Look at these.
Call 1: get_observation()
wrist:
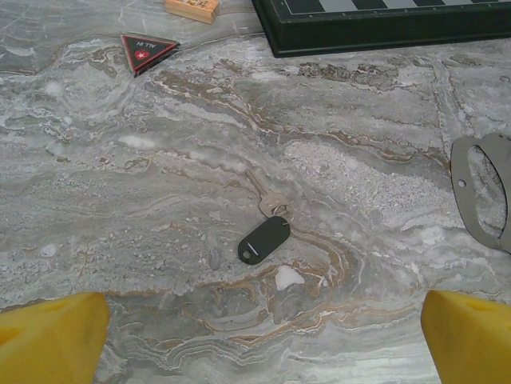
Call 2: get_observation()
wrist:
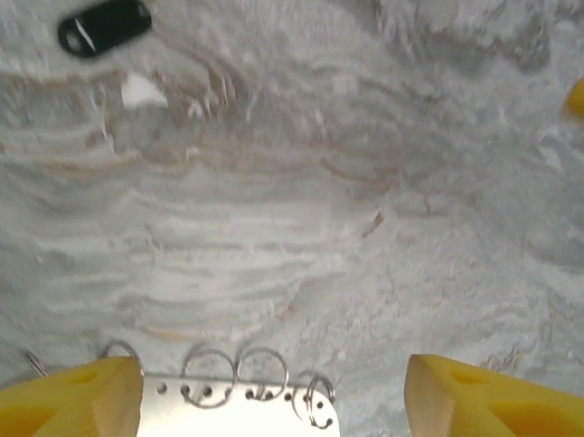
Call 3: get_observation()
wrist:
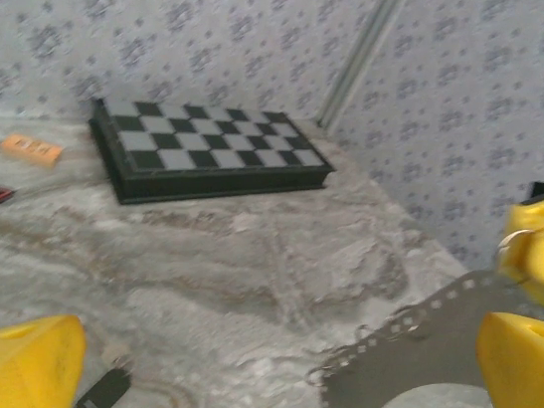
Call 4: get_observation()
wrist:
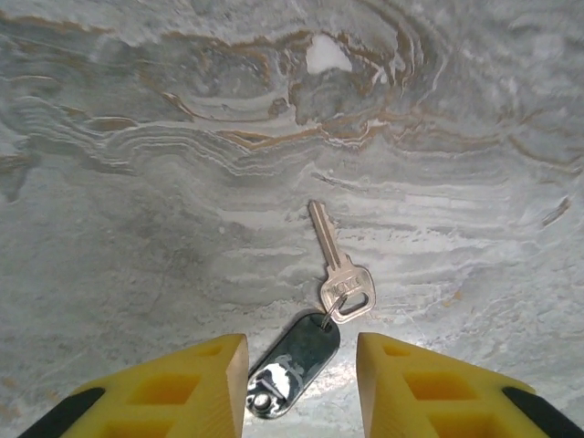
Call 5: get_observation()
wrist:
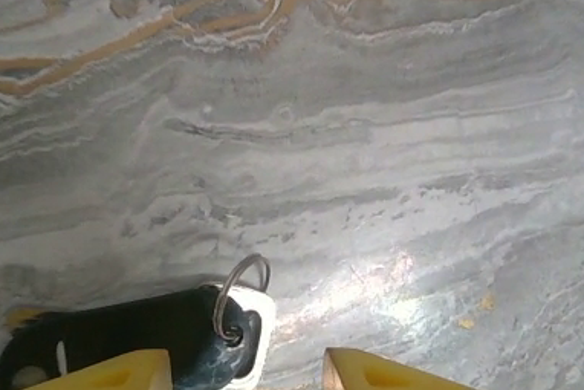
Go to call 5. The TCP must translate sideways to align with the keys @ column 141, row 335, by 20 millimetres to the left.
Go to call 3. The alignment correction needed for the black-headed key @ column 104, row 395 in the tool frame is 137 millimetres to the left and 208 millimetres down.
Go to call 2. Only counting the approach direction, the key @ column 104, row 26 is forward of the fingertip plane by 151 millimetres.
